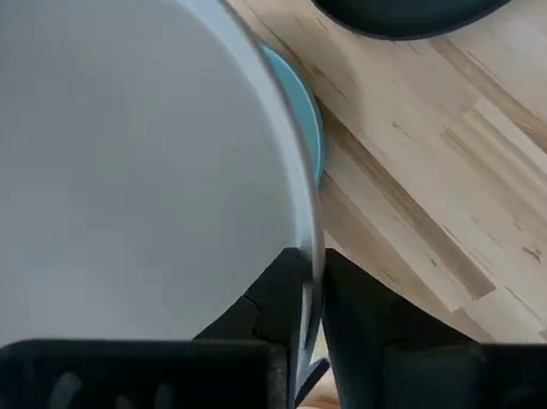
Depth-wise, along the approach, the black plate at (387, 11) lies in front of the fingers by 7.6 inches.
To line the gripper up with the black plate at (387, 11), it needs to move 2.5 inches to the right.
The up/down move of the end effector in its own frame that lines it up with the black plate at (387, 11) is 3.5 inches up.
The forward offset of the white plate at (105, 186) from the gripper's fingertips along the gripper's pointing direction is 1.3 inches.
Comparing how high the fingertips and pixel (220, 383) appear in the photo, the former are higher.
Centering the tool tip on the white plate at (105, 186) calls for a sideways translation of 2.9 inches to the left.
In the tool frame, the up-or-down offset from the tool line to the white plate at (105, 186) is 0.5 inches up.
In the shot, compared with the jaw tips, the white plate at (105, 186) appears higher.
